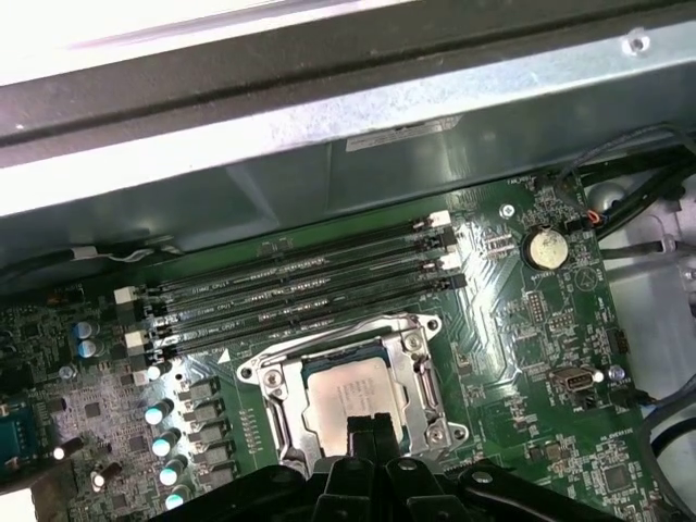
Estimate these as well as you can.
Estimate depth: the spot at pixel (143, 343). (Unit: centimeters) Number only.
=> 18.9
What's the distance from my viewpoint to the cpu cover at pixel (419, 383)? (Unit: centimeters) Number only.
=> 20.8
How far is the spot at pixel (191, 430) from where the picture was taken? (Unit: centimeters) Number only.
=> 20.6
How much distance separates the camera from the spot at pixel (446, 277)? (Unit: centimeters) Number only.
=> 21.0
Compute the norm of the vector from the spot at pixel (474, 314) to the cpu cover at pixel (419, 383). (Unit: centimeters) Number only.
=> 4.5
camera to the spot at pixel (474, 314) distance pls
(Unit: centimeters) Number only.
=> 21.7
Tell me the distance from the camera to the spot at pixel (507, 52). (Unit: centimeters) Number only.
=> 6.8
